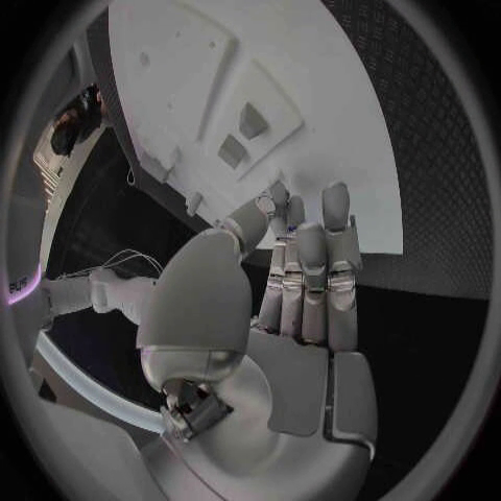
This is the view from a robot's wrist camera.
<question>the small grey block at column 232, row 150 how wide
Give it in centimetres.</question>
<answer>2.1 centimetres.</answer>
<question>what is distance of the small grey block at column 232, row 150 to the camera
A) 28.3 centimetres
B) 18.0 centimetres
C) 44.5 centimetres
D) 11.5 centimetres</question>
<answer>D) 11.5 centimetres</answer>
